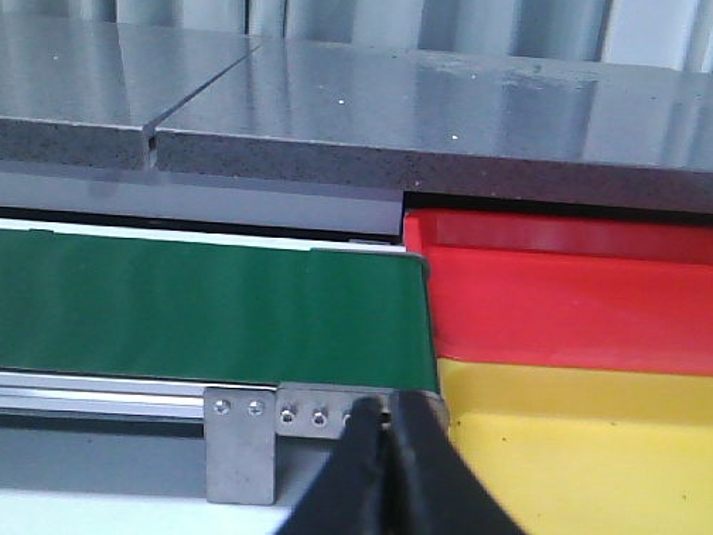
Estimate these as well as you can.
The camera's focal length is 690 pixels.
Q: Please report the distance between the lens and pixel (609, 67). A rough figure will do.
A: approx. 113 cm
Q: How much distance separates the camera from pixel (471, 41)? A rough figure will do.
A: approx. 130 cm
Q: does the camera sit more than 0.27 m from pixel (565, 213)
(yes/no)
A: yes
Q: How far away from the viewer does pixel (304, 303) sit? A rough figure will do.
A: approx. 40 cm
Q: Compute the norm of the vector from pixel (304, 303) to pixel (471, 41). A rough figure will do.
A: approx. 104 cm
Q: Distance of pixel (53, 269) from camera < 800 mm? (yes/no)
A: yes
